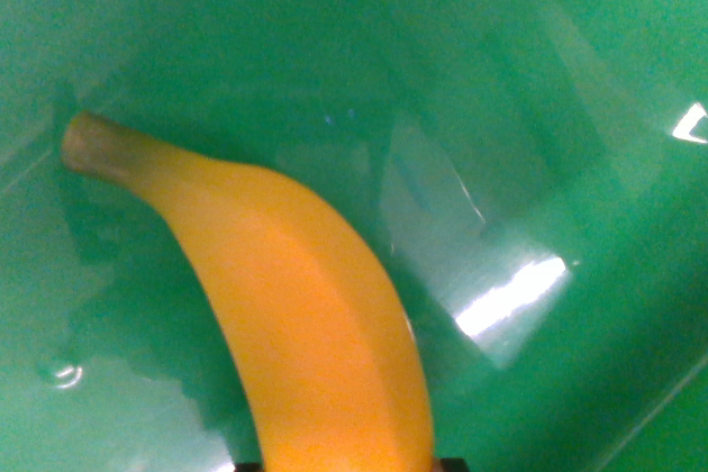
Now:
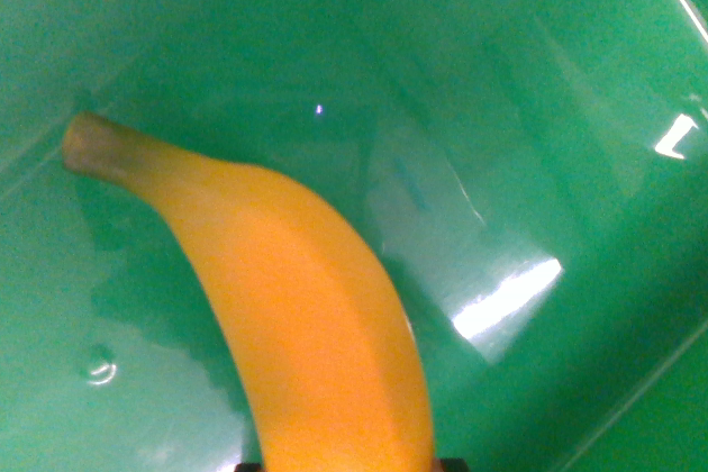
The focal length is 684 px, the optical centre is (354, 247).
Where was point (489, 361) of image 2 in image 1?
[497, 362]
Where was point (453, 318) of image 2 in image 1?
[456, 317]
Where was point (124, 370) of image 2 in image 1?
[90, 373]
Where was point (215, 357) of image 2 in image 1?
[195, 358]
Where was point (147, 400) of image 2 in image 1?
[120, 406]
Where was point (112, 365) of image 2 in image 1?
[78, 368]
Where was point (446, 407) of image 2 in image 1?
[454, 413]
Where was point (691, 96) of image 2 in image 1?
out of view
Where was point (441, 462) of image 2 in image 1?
on the gripper
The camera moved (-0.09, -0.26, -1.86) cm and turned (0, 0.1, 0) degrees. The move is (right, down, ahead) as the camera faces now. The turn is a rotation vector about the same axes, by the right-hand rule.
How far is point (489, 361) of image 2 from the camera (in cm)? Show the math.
Match in image 1: (497, 362)
Lens distortion: small
Corrected for the turn = (497, 362) rotated by (0, -0.1, 0) degrees = (496, 362)
Disparity in x = 496 − 489 = 7 px, too small to triangulate
Depth by eye ≈ 19.2 cm
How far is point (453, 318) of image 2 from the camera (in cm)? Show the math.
Match in image 1: (456, 317)
Lens distortion: small
Corrected for the turn = (456, 317) rotated by (0, -0.1, 0) degrees = (455, 317)
Disparity in x = 455 − 453 = 2 px, too small to triangulate
Depth by eye ≈ 18.8 cm
